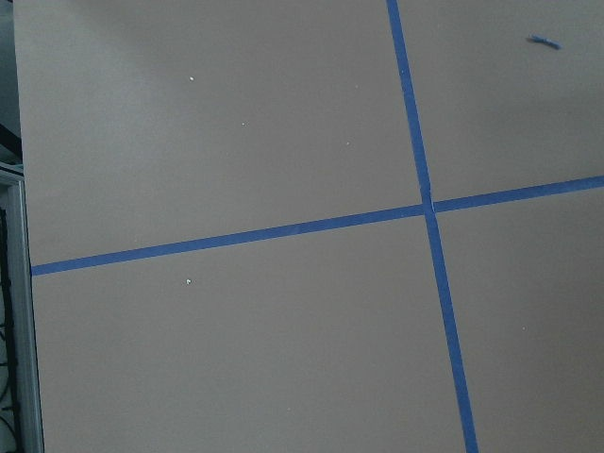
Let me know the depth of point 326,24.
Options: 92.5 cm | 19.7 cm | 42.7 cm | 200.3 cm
42.7 cm
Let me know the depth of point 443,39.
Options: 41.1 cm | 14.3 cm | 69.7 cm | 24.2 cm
41.1 cm
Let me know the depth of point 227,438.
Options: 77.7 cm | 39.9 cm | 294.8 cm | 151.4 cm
39.9 cm
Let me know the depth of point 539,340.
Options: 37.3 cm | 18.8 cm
37.3 cm
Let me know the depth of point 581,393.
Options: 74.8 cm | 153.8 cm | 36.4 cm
36.4 cm
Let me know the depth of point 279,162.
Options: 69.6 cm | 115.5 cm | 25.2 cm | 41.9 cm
41.9 cm
